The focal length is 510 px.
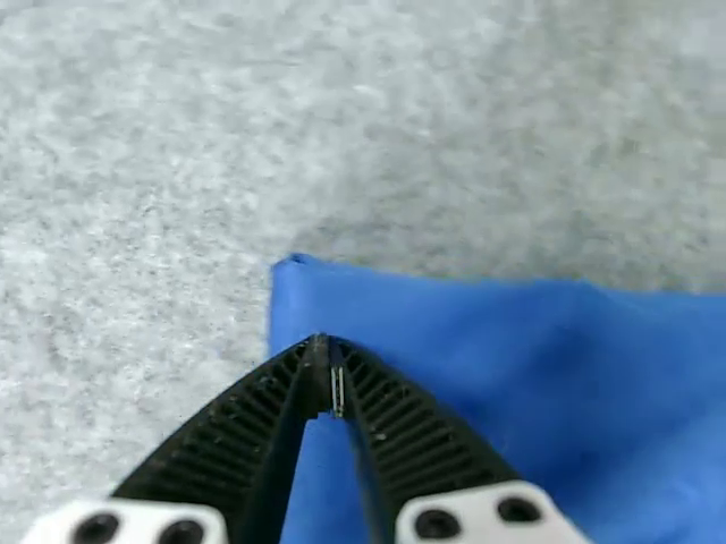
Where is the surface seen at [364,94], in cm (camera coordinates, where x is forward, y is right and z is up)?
(13.2, 0.4, 4.4)

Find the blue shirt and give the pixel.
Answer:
[512, 363]

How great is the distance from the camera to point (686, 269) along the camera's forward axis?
147 millimetres

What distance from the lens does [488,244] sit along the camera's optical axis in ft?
0.467

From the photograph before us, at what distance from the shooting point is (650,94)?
0.446ft

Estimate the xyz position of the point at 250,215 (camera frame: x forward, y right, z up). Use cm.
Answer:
(13.7, -2.6, 1.3)

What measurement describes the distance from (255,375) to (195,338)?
39 mm

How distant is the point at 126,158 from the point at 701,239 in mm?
157

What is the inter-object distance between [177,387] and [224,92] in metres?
0.082

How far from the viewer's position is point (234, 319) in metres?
0.143

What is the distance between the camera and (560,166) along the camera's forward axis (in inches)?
5.46

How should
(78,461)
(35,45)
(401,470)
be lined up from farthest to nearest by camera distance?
1. (78,461)
2. (35,45)
3. (401,470)

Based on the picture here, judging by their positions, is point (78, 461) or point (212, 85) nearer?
point (212, 85)

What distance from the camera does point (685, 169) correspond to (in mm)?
141

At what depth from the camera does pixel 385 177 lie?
0.137 m

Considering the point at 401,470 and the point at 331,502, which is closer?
the point at 401,470

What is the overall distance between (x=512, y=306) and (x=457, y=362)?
0.020 m

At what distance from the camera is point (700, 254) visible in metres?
0.146
